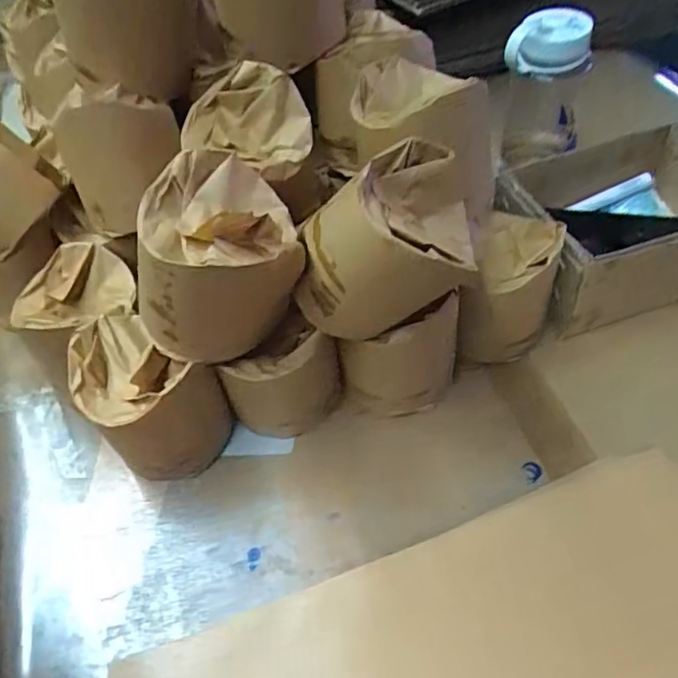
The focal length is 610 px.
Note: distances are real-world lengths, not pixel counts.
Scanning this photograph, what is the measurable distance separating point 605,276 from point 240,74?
34.5 centimetres

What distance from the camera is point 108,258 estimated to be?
55.1cm

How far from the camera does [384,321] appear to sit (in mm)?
448

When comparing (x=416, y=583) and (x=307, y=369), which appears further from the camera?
(x=307, y=369)

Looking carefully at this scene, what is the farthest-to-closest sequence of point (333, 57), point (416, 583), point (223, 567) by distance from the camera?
point (333, 57) → point (223, 567) → point (416, 583)

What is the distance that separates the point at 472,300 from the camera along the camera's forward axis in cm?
50.5

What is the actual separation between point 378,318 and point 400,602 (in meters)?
0.20

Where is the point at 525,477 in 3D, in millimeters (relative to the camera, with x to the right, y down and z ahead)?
(149, 111, 486)

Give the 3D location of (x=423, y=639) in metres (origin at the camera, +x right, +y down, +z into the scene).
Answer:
(0.055, 0.195, 0.395)

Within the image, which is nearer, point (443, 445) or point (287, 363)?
point (287, 363)

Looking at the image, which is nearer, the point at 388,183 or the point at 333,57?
the point at 388,183

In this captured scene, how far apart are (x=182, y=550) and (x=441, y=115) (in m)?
0.38

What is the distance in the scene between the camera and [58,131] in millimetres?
538

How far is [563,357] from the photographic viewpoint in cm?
59.0

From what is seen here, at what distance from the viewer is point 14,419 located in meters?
0.56

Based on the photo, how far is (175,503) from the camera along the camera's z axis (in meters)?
0.50

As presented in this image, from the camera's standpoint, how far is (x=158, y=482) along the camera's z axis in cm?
51.4

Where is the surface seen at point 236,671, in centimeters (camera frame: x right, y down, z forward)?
(-6.7, 21.6, 39.3)

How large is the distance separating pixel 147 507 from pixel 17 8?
62.1 cm

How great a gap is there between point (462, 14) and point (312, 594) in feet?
2.17

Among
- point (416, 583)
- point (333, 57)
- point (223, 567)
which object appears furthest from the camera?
point (333, 57)

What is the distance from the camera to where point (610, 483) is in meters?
0.45

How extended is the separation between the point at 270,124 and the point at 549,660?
1.430ft
